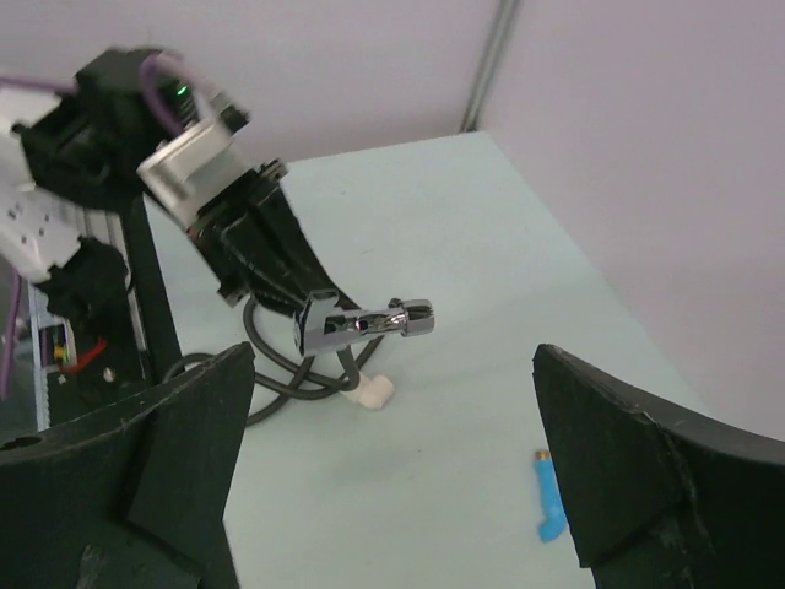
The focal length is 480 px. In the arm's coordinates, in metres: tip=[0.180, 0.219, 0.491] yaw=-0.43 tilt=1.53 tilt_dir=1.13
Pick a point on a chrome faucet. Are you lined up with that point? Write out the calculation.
Chrome faucet: pixel (325, 328)
Going straight down, the gripper lands at: (326, 568)
Gap right in the image: about -0.023 m
Gap up in the image: about 0.087 m
Image right, in the arm's axes = (cos(yaw), sin(yaw)) = (cos(-0.43), sin(-0.43)) = (0.909, -0.417)
Image up, in the arm's axes = (-sin(yaw), cos(yaw)) = (0.417, 0.909)
Move = gap right * image right + gap up * image up = -0.023 * (0.909, -0.417) + 0.087 * (0.417, 0.909) = (0.015, 0.089) m
Target = tip + move = (0.180, 0.219) + (0.015, 0.089) = (0.195, 0.308) m
Distance to move = sqrt(0.015^2 + 0.089^2) = 0.090 m
Lined up (within 0.02 m)? 0.090 >= 0.02, so no
